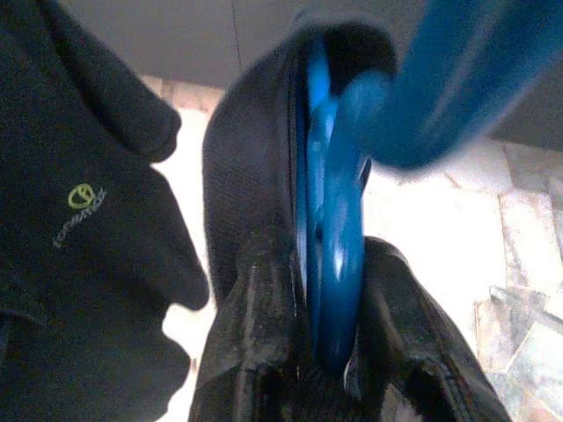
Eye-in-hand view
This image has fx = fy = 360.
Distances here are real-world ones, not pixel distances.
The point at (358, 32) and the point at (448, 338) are 8 centimeters apart.
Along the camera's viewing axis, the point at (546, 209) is 96 centimeters out.
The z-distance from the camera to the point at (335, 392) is 7 centimeters.
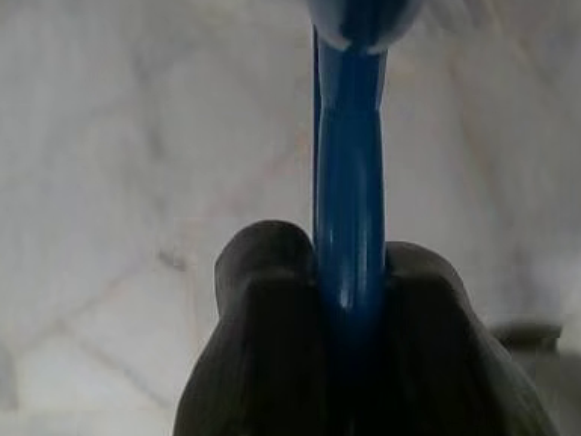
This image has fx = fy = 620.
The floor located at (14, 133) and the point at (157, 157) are 17 centimeters apart.
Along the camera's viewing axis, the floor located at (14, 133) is 69 centimeters out.
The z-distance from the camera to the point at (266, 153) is 67 centimeters.
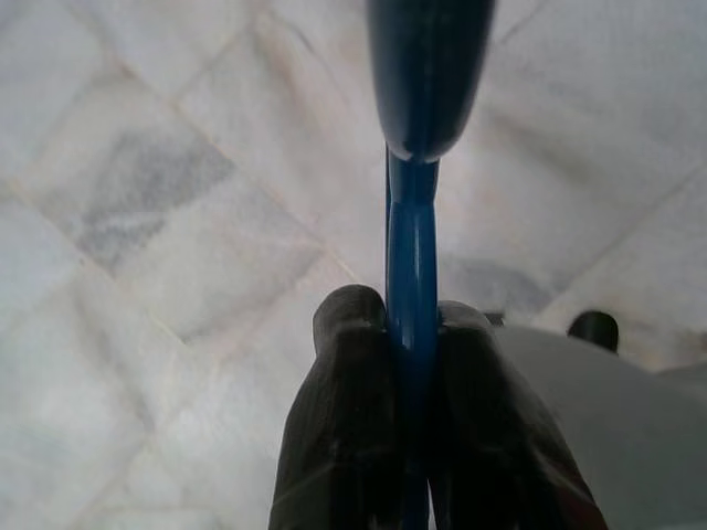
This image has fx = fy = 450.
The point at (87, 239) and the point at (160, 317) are 16 centimeters apart.
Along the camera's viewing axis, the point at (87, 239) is 67 centimeters out.
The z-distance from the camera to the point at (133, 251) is 67 centimeters.
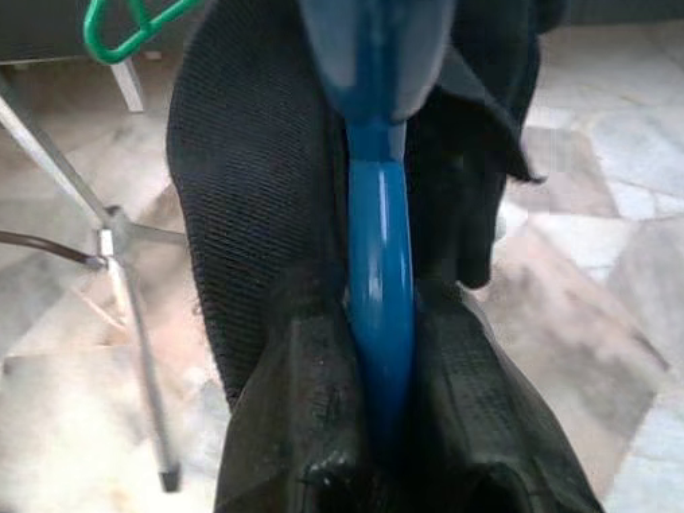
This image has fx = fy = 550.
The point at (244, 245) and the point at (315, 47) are 5 centimeters apart.
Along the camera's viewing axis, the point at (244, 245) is 11 centimeters out.
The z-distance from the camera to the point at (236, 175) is 11 centimeters.
